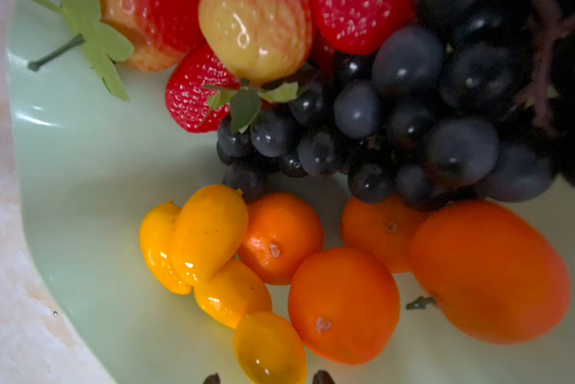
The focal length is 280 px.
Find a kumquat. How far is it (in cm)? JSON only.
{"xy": [268, 354], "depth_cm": 10.0}
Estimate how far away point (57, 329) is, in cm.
19.5
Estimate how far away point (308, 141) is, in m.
0.106
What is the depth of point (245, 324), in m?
0.109
